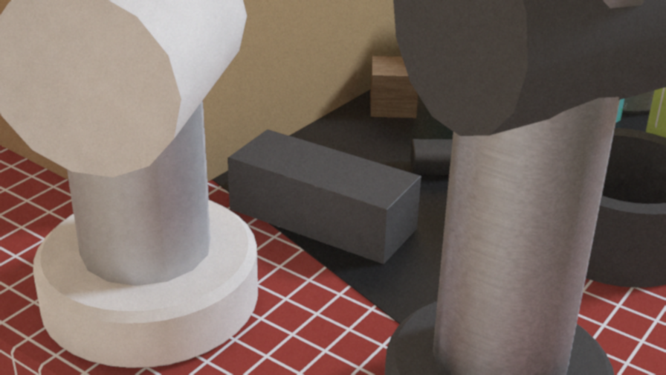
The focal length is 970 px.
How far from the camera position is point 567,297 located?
0.380m

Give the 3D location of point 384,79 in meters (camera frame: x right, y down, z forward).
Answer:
(0.036, -0.076, 0.680)

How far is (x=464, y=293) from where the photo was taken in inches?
15.16

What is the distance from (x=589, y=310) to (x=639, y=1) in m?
0.242

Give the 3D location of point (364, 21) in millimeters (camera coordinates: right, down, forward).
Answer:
(23, -119, 696)

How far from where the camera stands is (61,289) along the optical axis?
46.3 centimetres

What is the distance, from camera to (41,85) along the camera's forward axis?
1.319 ft

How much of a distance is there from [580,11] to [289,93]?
1.210 ft

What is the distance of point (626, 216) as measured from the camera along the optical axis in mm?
507

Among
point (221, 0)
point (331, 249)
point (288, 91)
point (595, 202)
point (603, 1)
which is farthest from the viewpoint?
point (288, 91)

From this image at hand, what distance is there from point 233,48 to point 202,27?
47mm

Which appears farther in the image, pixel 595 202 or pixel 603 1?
pixel 595 202

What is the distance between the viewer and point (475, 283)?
37.9 centimetres

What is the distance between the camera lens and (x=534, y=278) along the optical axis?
1.207 feet

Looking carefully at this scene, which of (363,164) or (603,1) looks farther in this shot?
(363,164)

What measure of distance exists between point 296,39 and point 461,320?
0.299 m

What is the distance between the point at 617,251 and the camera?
0.519m

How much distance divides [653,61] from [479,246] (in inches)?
3.69

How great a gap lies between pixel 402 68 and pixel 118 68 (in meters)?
0.330

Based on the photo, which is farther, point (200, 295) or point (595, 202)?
point (200, 295)

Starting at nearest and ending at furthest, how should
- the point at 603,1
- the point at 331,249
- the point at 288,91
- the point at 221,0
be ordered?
the point at 603,1, the point at 221,0, the point at 331,249, the point at 288,91

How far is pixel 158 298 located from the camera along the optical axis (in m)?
0.459

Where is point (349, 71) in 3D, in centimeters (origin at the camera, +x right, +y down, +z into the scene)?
(1.2, -8.4, 70.3)
